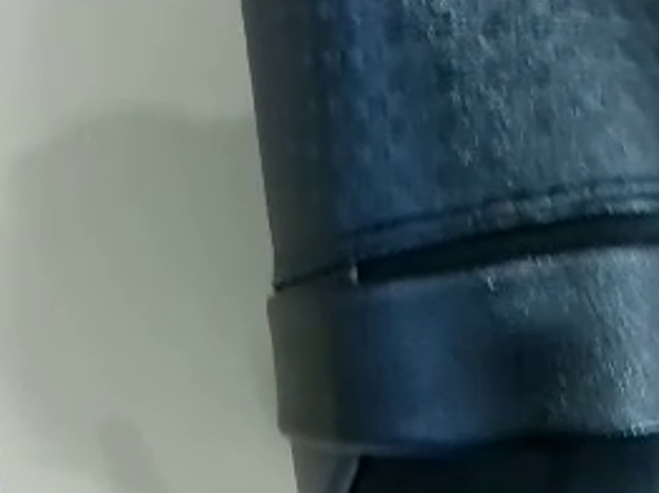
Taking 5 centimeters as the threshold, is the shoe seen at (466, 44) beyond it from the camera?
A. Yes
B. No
A.
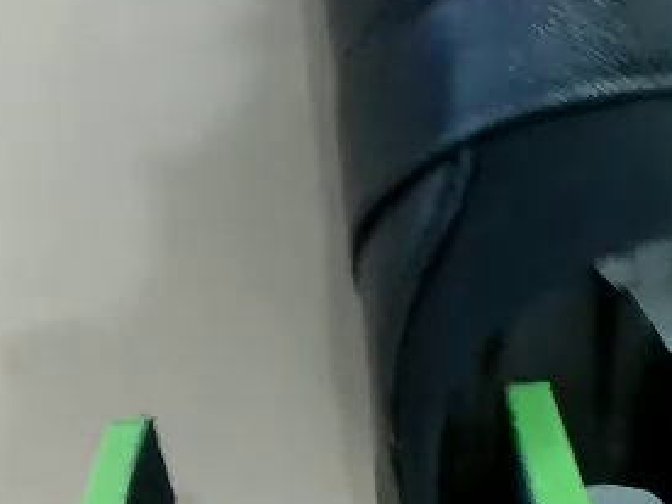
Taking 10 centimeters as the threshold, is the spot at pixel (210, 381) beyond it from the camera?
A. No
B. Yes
B.
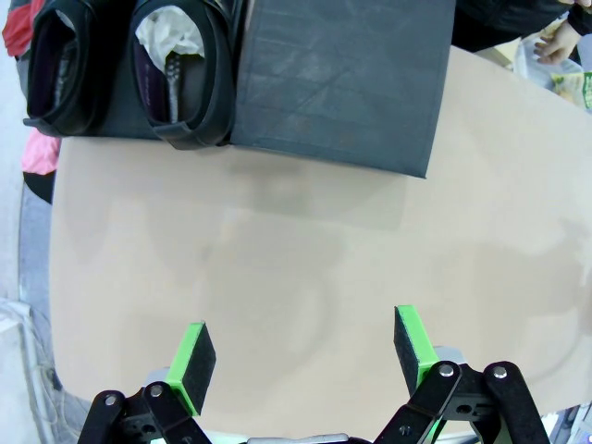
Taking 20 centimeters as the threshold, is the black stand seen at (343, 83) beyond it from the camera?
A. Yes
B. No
A.
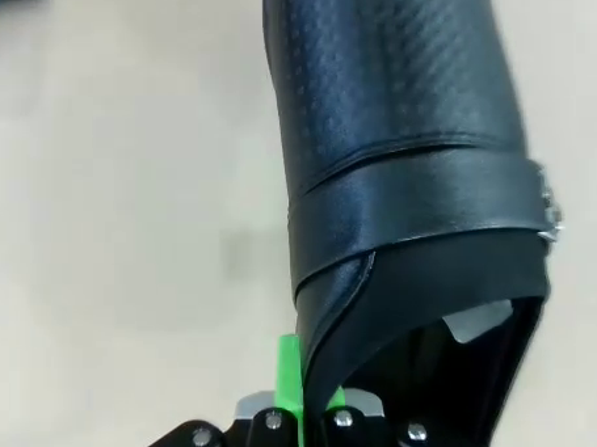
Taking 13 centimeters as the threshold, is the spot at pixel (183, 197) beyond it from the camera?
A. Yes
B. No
A.
